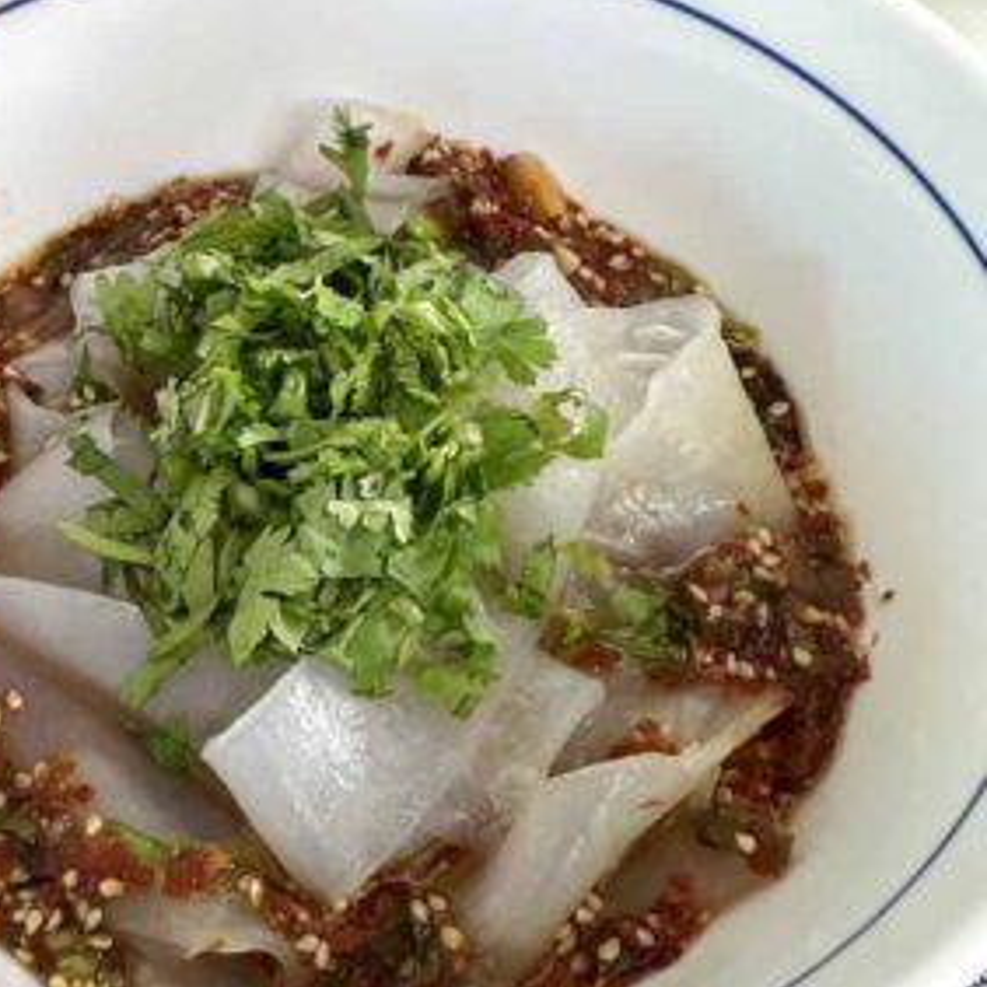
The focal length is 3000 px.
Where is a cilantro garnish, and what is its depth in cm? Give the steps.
Position in the image: (327, 446)
Opposite edges: (341, 124), (355, 691)
Span in pixels = √((355 − 341)² + (691 − 124)²) = 567 px
True span ≈ 7.3 cm
Distance = focal length × true span ÷ span in pixels = 3000 × 7.3 ÷ 567 = 38.6 cm
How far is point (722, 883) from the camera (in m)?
0.372
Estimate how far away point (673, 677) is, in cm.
39.2
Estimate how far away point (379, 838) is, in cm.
38.2
